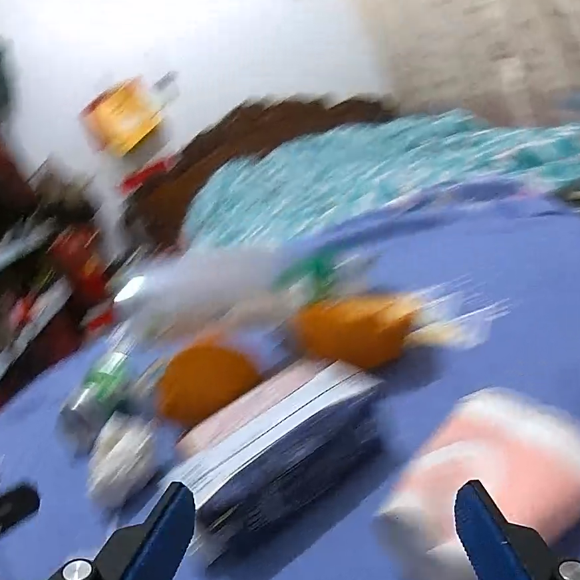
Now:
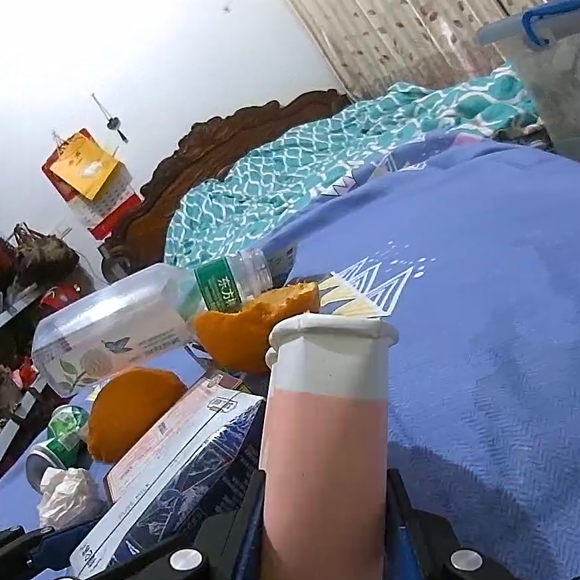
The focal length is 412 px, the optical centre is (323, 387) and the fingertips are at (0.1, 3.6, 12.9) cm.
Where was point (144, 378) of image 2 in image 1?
[226, 350]
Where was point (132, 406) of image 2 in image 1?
[214, 373]
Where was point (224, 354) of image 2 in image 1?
[327, 347]
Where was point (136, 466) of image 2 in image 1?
[225, 433]
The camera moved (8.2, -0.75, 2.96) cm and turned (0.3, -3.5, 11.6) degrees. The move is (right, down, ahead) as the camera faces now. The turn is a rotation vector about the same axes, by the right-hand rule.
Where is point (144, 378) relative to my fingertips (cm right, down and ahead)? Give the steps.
Match in image 1: (226, 350)
Lens distortion: too large to triangulate
Depth by eye ≈ 30.5 cm
Right of the camera ≈ -14.3 cm
Down from the camera ≈ -0.7 cm
From the fingertips = (right, down, depth) − fingertips = (-14.3, -0.7, 30.5) − (0.1, 3.6, 12.9) = (-14.4, -4.3, 17.6) cm
Between the fingers? no
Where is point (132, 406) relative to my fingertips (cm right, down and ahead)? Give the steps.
Match in image 1: (214, 373)
Lens distortion: too large to triangulate
Depth by eye ≈ 29.4 cm
Right of the camera ≈ -14.8 cm
Down from the camera ≈ 1.4 cm
From the fingertips = (right, down, depth) − fingertips = (-14.8, 1.4, 29.4) − (0.1, 3.6, 12.9) = (-14.9, -2.2, 16.5) cm
Between the fingers? no
